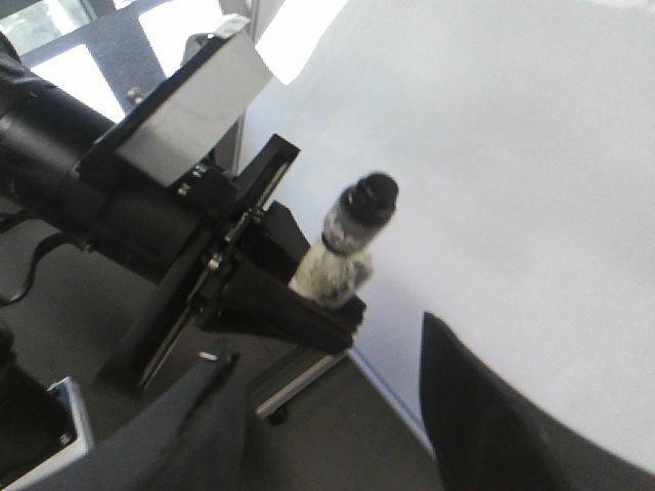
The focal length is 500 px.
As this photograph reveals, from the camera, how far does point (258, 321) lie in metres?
0.23

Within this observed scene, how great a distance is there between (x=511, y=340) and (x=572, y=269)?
83mm

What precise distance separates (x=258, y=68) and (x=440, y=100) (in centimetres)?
27.7

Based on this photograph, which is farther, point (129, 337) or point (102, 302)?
point (102, 302)

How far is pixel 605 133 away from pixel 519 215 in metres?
0.09

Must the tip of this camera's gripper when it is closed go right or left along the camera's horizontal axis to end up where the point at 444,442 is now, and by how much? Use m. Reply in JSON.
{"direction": "right", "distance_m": 0.019}

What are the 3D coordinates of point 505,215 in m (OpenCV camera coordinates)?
(0.145, -0.015, 0.407)

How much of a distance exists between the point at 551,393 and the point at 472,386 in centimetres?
35.0

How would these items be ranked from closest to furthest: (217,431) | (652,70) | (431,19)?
(217,431), (652,70), (431,19)

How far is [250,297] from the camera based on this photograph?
219mm

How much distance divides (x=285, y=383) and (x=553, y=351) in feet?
3.13

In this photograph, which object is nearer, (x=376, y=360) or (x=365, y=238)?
(x=365, y=238)

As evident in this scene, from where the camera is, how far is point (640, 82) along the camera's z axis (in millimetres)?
316

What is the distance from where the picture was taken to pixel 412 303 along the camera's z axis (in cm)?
50.7

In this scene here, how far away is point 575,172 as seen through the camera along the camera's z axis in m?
0.36

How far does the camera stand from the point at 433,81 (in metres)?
0.45

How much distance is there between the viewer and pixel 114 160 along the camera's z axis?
193 millimetres

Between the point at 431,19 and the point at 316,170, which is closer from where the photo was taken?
the point at 431,19

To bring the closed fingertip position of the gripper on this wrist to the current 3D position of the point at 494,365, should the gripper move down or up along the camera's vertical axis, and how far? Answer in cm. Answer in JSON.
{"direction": "down", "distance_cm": 8.0}

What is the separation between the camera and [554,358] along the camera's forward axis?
0.38m

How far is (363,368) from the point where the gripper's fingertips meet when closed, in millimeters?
486

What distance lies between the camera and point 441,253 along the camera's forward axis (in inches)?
18.37

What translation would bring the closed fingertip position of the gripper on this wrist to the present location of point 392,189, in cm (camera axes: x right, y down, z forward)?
(2.2, -4.8, 7.0)

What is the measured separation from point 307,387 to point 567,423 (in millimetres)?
974

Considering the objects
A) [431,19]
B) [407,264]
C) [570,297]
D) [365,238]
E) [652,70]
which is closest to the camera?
[365,238]

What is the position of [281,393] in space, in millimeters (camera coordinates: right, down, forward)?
(-103, 389, 1232)

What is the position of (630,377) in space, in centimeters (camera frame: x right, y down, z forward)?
(20.4, 9.6, 33.8)
